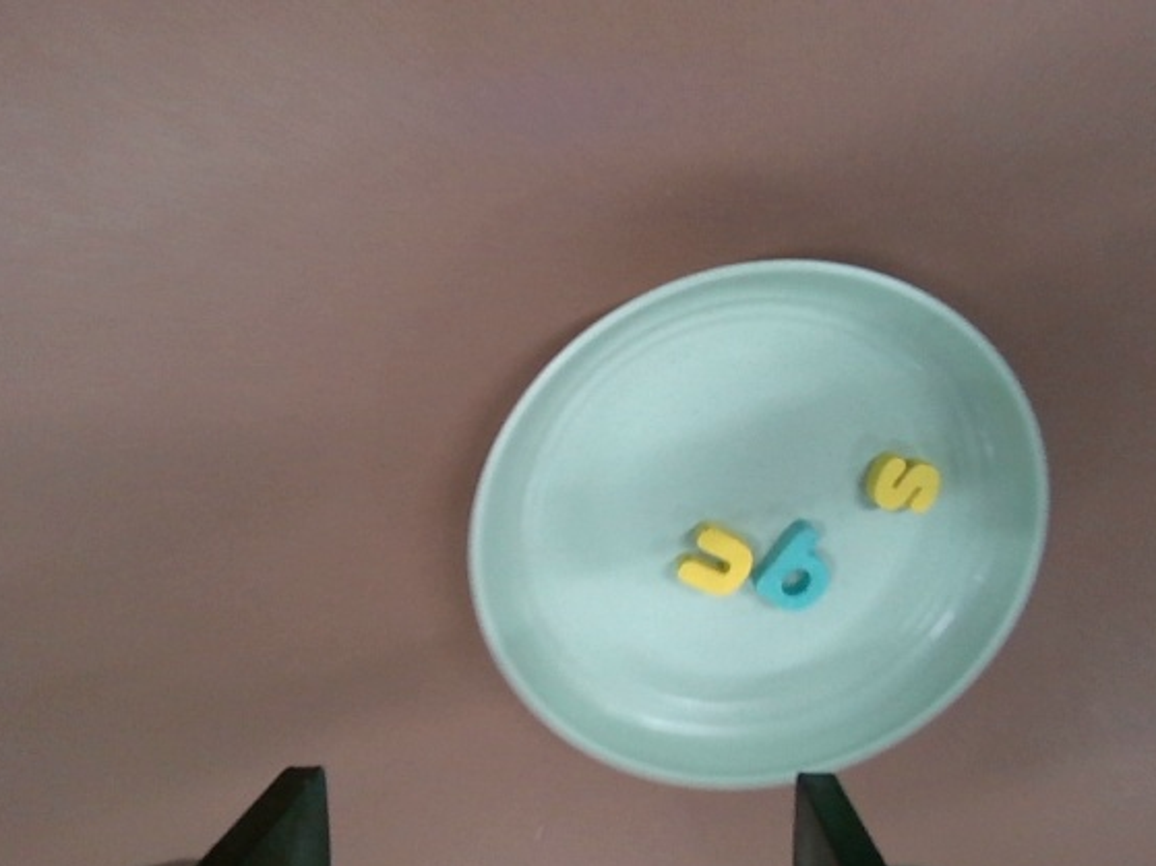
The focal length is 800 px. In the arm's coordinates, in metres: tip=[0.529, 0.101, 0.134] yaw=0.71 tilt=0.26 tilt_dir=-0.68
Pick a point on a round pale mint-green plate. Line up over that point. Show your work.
Round pale mint-green plate: pixel (575, 517)
Going straight down, the gripper lands at: (568, 528)
Error right in the image ≈ 0.003 m
Error up in the image ≈ 0.004 m
Image right, in the arm's axes = (cos(yaw), sin(yaw)) = (cos(0.71), sin(0.71)) = (0.758, 0.652)
Image up, in the arm's axes = (-sin(yaw), cos(yaw)) = (-0.652, 0.758)
Move = error right × image right + error up × image up = 0.003 × (0.758, 0.652) + 0.004 × (-0.652, 0.758) = (0.000, 0.005) m
Target = tip + move = (0.529, 0.101) + (0.000, 0.005) = (0.529, 0.106) m
Distance to move = √(0.000² + 0.005²) = 0.005 m
Lined up before moving (within 0.02 m)? 0.005 < 0.02, so yes
